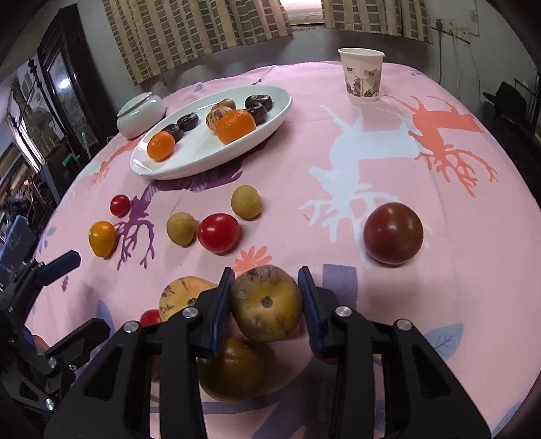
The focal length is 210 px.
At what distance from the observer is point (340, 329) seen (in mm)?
70

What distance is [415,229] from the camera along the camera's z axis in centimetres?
10.1

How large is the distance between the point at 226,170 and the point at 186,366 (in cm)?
20.2

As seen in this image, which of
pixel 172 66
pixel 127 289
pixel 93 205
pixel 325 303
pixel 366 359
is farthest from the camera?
pixel 172 66

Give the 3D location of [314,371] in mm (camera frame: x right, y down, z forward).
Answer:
(27, 88, 95)

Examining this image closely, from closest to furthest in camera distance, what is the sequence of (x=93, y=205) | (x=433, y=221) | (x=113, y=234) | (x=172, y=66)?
(x=433, y=221), (x=113, y=234), (x=93, y=205), (x=172, y=66)

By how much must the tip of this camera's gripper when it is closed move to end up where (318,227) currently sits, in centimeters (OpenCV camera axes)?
(3.7, -3.1, 2.5)

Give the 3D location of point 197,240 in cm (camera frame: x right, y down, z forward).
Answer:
(-6.1, 1.8, 17.3)

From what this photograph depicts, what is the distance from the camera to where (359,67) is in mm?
214

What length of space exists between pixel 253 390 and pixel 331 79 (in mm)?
468

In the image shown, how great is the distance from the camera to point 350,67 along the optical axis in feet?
0.74

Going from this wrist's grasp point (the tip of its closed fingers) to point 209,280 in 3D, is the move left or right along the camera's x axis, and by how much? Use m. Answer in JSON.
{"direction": "left", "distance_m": 0.045}

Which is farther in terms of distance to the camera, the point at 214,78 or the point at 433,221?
the point at 214,78

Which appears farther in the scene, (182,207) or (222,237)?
(182,207)

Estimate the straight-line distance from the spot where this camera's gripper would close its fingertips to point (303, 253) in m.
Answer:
0.03

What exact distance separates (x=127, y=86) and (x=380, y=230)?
158.1 cm

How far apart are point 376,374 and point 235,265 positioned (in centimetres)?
12.4

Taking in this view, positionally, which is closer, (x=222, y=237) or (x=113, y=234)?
(x=222, y=237)

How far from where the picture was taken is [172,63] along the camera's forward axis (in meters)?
0.78

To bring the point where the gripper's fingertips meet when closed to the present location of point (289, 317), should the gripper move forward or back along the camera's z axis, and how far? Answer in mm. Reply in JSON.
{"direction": "back", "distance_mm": 37}

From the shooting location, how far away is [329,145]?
0.21m

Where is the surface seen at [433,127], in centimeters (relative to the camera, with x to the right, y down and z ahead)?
(21.0, -11.7, 18.0)

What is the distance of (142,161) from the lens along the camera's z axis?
10.47 inches

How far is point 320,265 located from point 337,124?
187 millimetres

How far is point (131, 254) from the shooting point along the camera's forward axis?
18.2cm

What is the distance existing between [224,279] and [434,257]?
14.2 cm

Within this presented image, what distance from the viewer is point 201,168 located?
202mm
